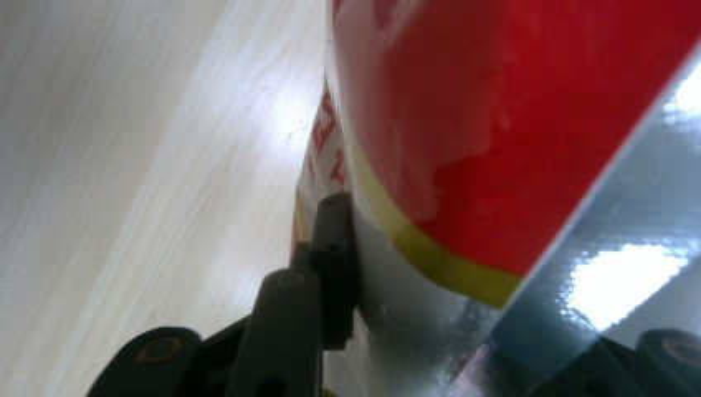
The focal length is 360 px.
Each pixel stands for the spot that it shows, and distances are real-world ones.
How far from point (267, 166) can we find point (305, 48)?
8.2 centimetres

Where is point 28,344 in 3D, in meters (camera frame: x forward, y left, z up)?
(0.192, 0.172, -0.079)

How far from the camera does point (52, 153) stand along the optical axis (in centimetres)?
15.9

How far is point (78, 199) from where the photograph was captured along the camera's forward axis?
0.576 feet

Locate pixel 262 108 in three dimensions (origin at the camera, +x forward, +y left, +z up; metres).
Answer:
(0.228, 0.056, 0.057)

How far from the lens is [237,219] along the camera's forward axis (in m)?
0.25

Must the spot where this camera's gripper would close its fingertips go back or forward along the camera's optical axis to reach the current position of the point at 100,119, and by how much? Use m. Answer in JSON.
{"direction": "forward", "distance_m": 0.054}

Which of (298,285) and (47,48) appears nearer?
(298,285)

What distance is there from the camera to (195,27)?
180mm

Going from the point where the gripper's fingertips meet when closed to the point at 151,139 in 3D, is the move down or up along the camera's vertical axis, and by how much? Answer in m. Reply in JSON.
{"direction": "up", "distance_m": 0.037}

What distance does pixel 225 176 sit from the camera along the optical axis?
0.23 m

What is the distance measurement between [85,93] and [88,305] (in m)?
0.12

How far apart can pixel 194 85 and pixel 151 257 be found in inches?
4.07

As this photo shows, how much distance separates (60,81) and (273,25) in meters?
0.11

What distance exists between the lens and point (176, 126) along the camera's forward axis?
191mm

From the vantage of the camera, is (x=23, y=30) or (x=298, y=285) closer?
(x=298, y=285)

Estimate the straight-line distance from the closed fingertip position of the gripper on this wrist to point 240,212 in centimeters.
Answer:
16.2

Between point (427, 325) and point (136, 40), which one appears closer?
point (427, 325)

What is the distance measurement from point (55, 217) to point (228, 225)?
9.5 centimetres

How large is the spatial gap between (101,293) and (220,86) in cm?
13.7

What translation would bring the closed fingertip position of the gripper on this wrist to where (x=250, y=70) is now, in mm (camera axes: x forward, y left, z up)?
(98, 67, 82)

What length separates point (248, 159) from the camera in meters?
0.24

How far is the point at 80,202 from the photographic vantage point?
17.7 cm

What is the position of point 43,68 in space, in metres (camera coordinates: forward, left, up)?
(0.143, 0.123, 0.052)

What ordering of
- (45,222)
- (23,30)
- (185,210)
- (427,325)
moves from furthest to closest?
1. (185,210)
2. (45,222)
3. (23,30)
4. (427,325)

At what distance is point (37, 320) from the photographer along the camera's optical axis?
18.9cm

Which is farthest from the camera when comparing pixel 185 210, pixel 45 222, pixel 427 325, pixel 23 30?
pixel 185 210
